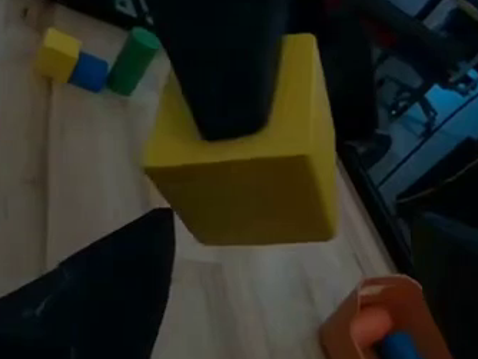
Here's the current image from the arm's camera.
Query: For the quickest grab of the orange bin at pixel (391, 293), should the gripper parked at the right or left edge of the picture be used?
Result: right
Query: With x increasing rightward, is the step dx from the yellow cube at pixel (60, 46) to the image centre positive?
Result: yes
